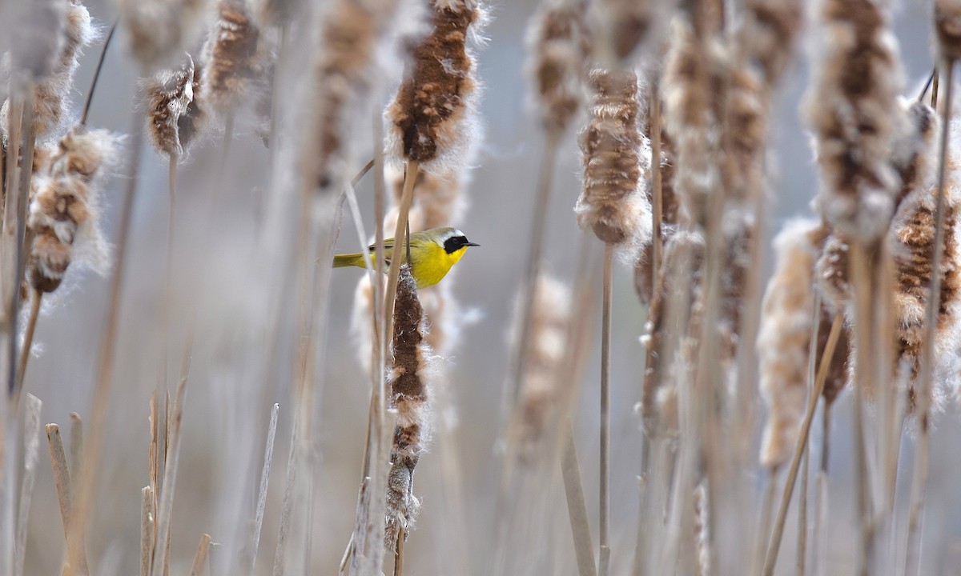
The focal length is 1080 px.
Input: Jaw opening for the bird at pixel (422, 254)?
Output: Something like 41 millimeters.
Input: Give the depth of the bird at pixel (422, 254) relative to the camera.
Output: The bird at pixel (422, 254) sits about 796 millimeters away.
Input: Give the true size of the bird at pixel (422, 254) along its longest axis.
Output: Roughly 112 millimeters.
